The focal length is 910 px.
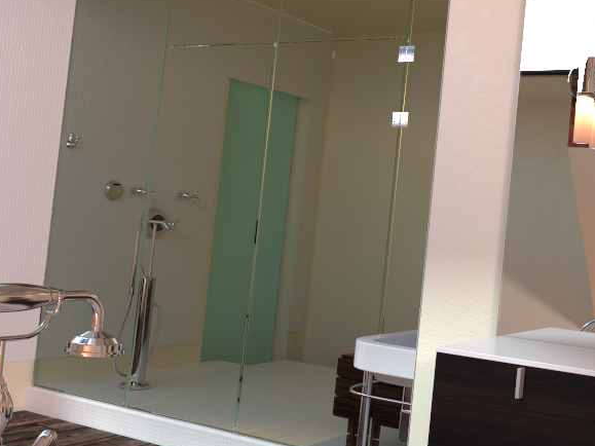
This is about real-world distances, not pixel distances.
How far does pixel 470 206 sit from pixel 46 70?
10.1 ft

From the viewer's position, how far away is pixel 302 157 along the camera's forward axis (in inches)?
158

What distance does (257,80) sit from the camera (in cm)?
418

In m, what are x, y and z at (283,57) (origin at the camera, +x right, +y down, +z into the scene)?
(-0.06, -0.75, 4.10)

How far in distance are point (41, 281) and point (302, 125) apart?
177 cm

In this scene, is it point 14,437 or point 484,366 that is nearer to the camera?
point 484,366

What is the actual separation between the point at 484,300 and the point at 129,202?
261 cm

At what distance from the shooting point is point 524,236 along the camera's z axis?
89.8 inches

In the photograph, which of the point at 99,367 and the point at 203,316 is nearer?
the point at 203,316

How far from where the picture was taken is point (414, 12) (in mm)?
3728

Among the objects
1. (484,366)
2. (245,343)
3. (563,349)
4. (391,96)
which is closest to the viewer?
(484,366)

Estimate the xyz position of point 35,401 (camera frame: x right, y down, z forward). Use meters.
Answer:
(-1.34, 0.91, 4.87)

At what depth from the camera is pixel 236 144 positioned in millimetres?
4218

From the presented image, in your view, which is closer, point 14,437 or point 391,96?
point 391,96

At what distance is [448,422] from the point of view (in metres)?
2.00

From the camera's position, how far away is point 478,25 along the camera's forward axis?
2412mm

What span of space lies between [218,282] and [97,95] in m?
1.26

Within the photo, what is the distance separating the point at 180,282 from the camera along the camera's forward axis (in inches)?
172

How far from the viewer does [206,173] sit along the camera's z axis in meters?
4.32

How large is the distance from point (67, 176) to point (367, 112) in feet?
5.99

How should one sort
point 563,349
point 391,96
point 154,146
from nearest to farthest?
point 563,349, point 391,96, point 154,146

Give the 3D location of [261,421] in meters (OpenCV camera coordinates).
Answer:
(-0.15, 0.87, 4.07)

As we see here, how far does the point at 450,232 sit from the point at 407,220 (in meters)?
1.26
